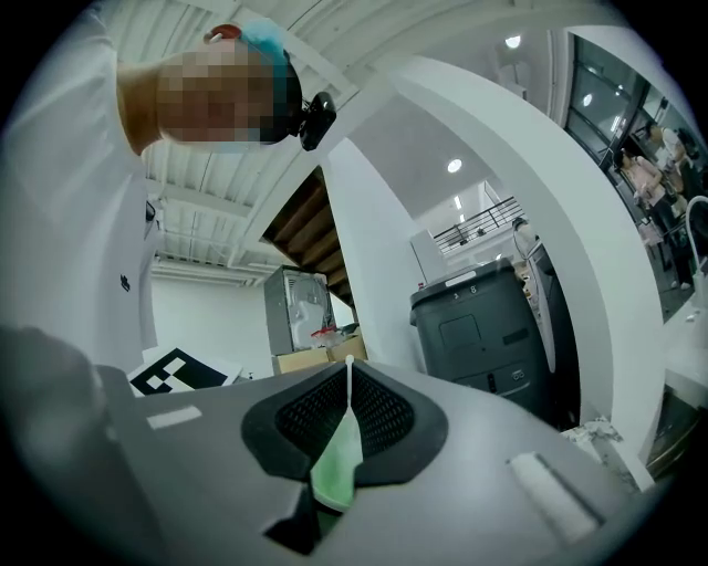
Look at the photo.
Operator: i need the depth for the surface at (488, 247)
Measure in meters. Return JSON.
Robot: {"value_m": 3.77}
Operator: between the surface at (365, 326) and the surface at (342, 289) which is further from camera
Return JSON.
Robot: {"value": "surface at (342, 289)"}
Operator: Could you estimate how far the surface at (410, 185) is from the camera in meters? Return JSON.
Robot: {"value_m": 4.11}
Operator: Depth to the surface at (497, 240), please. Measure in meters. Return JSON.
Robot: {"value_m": 3.63}
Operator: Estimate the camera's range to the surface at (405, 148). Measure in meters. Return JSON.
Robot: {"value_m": 3.24}
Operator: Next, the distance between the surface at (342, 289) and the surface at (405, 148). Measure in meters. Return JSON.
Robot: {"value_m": 3.57}
